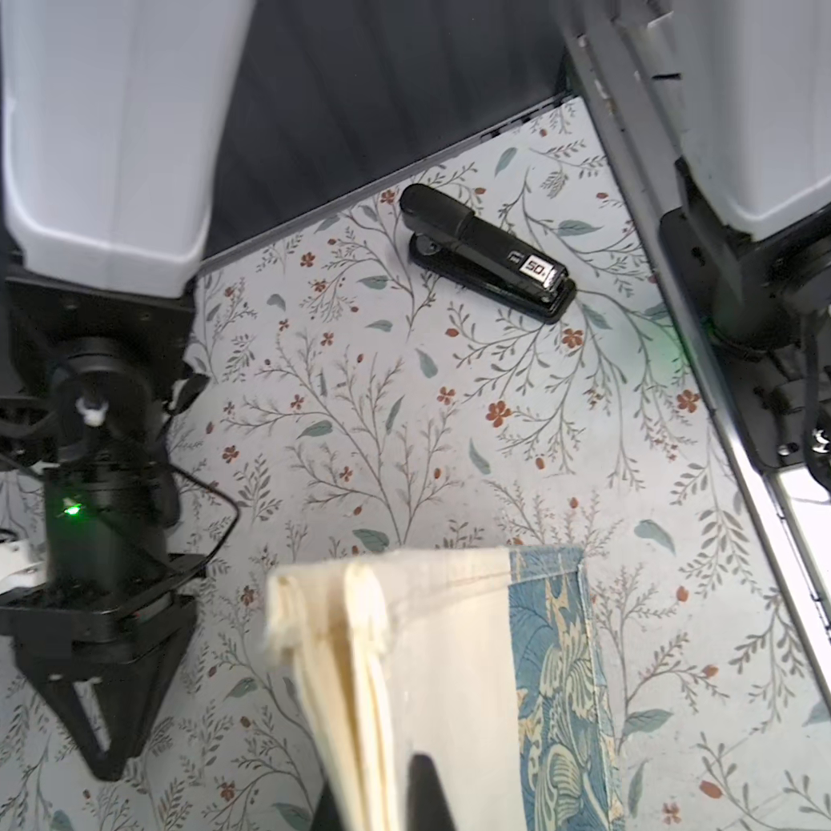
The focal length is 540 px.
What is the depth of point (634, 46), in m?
0.473
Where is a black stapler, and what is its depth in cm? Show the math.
Pixel: (487, 253)
Edge pixels: (401, 212), (568, 306)
Apparent size = sqrt((568 - 401)^2 + (306 - 212)^2) = 192 px
Physical size: about 15.3 cm
Distance = focal length * physical size / apparent size = 540 * 15.3 / 192 = 43.0 cm
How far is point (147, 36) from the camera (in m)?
0.126
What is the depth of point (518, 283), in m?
0.415
